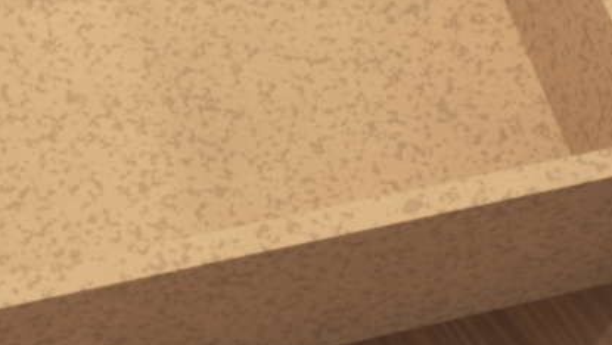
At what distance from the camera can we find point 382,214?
51.0cm

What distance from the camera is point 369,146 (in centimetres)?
60.8

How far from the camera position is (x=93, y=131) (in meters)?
0.603

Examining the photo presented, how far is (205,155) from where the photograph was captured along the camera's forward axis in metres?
0.601

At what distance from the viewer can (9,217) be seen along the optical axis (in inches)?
22.92

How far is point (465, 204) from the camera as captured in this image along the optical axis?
0.514m

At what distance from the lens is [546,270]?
56.7cm
